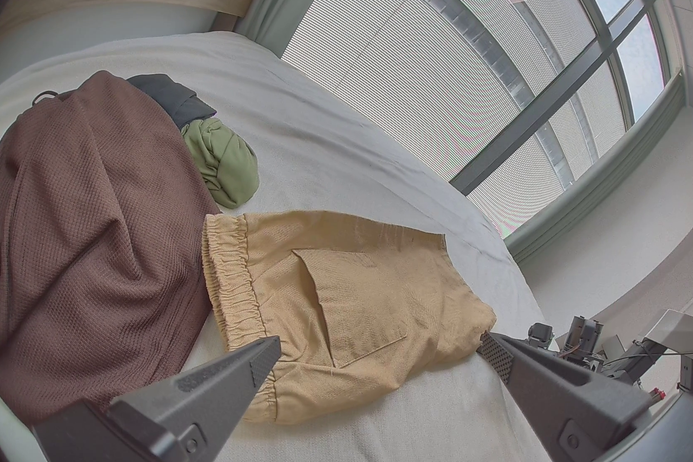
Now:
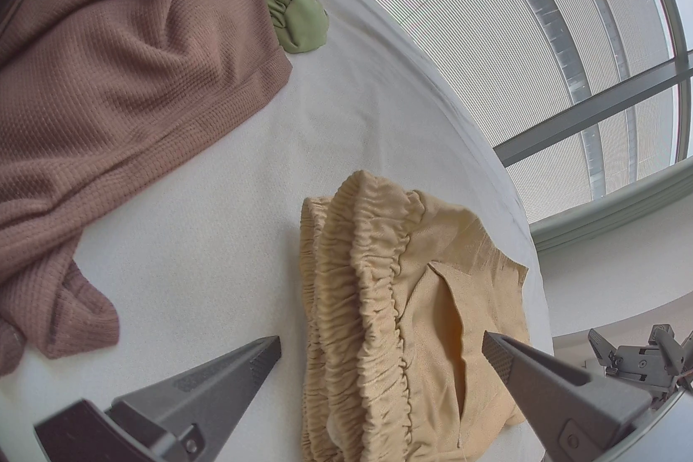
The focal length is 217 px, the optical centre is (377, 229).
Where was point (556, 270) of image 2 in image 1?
[546, 269]
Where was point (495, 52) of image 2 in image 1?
[433, 89]
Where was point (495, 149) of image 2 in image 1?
[458, 175]
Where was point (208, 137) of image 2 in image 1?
[196, 331]
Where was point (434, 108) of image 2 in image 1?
[378, 182]
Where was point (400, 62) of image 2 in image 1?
[338, 149]
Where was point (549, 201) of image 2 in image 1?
[523, 206]
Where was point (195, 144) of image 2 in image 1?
[190, 339]
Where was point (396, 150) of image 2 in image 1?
hidden
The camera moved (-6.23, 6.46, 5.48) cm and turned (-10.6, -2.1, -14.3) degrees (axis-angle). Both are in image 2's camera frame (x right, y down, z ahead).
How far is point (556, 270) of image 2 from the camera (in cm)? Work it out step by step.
Match in image 1: (546, 269)
Lens distortion: too large to triangulate
Depth by eye ≈ 158.0 cm
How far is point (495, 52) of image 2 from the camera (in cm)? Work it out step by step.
Match in image 1: (433, 89)
Lens distortion: too large to triangulate
Depth by eye ≈ 84.3 cm
